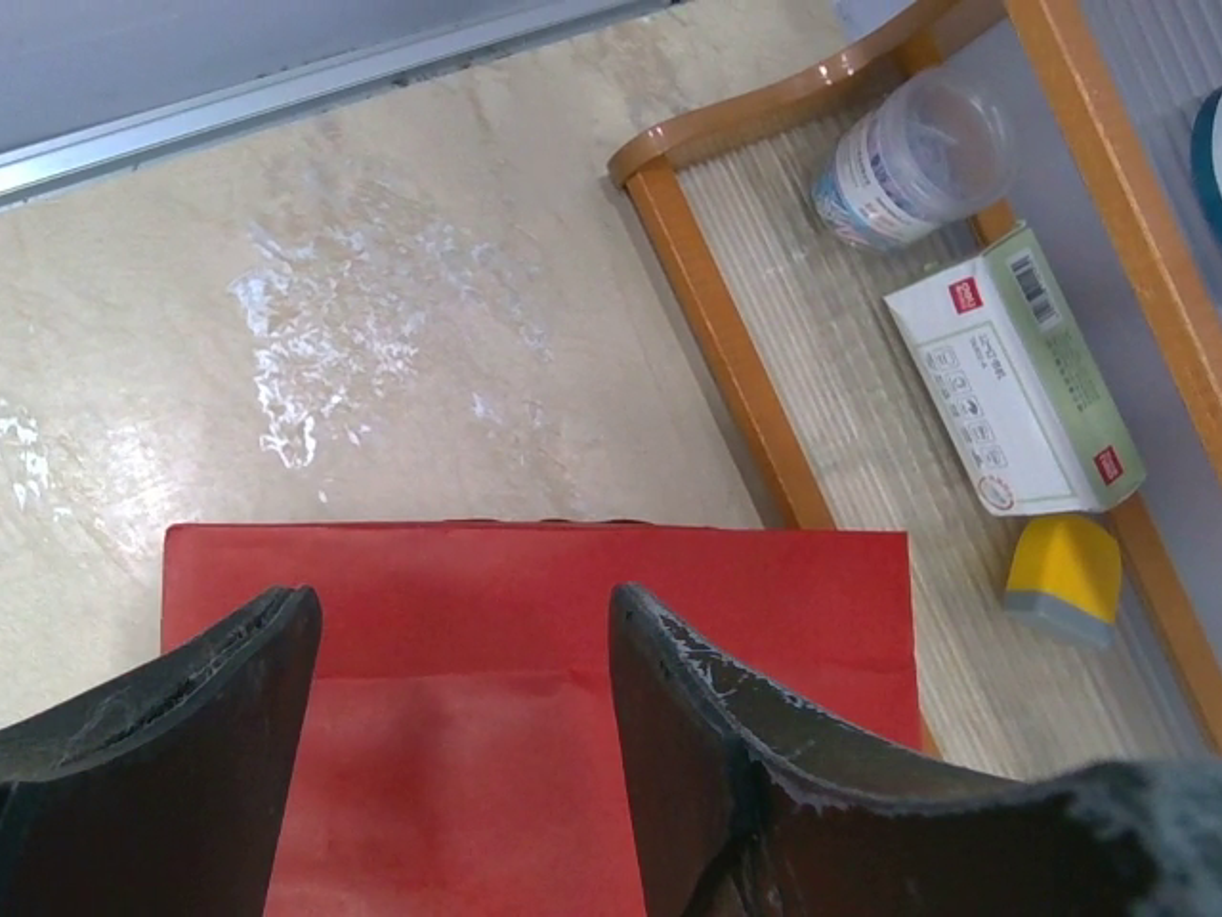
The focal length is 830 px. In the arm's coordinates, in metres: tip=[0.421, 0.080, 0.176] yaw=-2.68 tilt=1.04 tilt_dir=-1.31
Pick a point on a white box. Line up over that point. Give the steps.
White box: pixel (1016, 375)
Going straight down, the gripper lands at: (382, 601)
Error right in the image: about 0.253 m
Error up in the image: about 0.090 m
Image right, in the arm's axes = (cos(yaw), sin(yaw)) = (cos(-2.68), sin(-2.68)) = (-0.895, -0.445)
Image up, in the arm's axes = (-sin(yaw), cos(yaw)) = (0.445, -0.895)
Move = error right * image right + error up * image up = 0.253 * (-0.895, -0.445) + 0.090 * (0.445, -0.895) = (-0.186, -0.193) m
New position = tip + move = (0.421, 0.080) + (-0.186, -0.193) = (0.235, -0.113) m
Distance to move = sqrt((-0.186)^2 + (-0.193)^2) = 0.268 m
Lined up before the move (within 0.02 m)? 0.268 >= 0.02, so no
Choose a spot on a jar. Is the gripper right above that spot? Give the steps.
Jar: pixel (913, 153)
Going straight down, the gripper lands at: (382, 601)
Error right in the image: about 0.203 m
Error up in the image: about 0.170 m
Image right, in the arm's axes = (cos(yaw), sin(yaw)) = (cos(-2.68), sin(-2.68)) = (-0.895, -0.445)
Image up, in the arm's axes = (-sin(yaw), cos(yaw)) = (0.445, -0.895)
Move = error right * image right + error up * image up = 0.203 * (-0.895, -0.445) + 0.170 * (0.445, -0.895) = (-0.106, -0.242) m
New position = tip + move = (0.421, 0.080) + (-0.106, -0.242) = (0.315, -0.162) m
Distance to move = sqrt((-0.106)^2 + (-0.242)^2) = 0.264 m
Lined up (within 0.02 m)? 0.264 >= 0.02, so no
